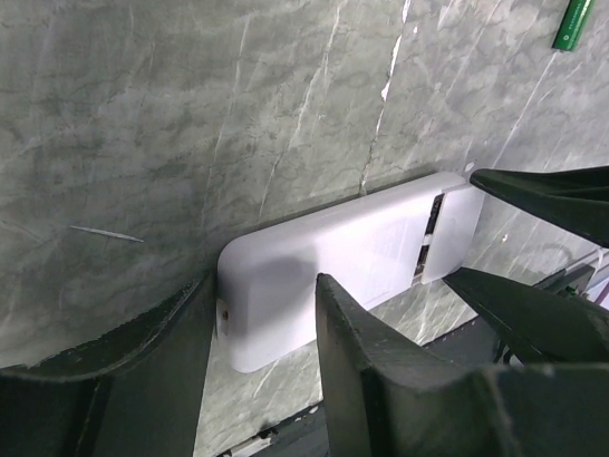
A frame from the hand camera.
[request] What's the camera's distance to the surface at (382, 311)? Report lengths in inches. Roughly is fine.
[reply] 10 in
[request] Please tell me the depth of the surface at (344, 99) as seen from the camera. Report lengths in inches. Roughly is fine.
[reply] 6 in
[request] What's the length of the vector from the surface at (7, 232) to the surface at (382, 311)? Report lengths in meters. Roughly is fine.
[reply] 0.19 m
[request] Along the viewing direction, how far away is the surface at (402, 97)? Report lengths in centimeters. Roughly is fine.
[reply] 18 cm
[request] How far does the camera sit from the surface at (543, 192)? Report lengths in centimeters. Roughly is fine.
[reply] 18 cm
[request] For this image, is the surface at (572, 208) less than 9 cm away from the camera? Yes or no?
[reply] no
